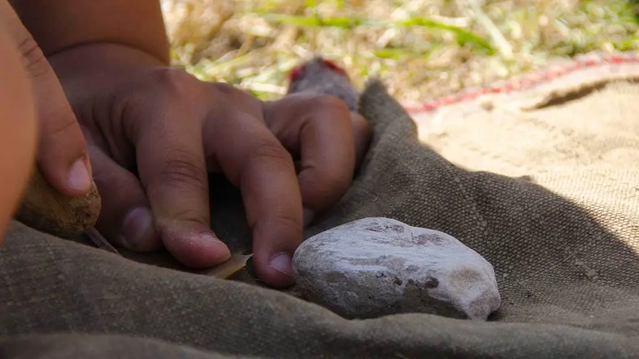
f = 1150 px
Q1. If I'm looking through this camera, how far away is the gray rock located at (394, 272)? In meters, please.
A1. 0.445 meters

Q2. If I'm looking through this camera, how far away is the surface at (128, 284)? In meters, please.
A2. 0.414 meters

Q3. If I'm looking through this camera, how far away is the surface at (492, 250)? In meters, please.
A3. 0.512 meters

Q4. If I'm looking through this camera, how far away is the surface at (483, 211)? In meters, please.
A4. 0.526 meters

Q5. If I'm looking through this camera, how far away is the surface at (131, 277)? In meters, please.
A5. 0.417 meters

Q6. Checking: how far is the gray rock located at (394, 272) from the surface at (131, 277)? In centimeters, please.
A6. 10.1 centimeters

